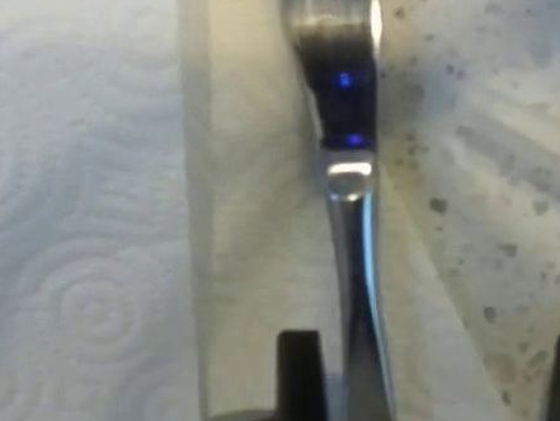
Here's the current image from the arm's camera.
Looking at this photo, what's the depth of the surface at column 511, row 201?
roughly 18.6 cm
Looking at this photo, what's the depth of the silver bread knife near column 354, row 246?
roughly 18.3 cm
Looking at this photo, what's the depth of the surface at column 69, row 132?
roughly 16.5 cm
Looking at this photo, what's the depth of the surface at column 207, row 324?
roughly 18.9 cm
Looking at this photo, what's the depth of the surface at column 450, row 24?
roughly 18.3 cm
Looking at this photo, what's the depth of the surface at column 100, row 359?
roughly 18.2 cm
How much distance separates the camera from the surface at column 300, row 271?
roughly 18.9 cm
depth from camera for the surface at column 328, row 345
roughly 19.0 cm
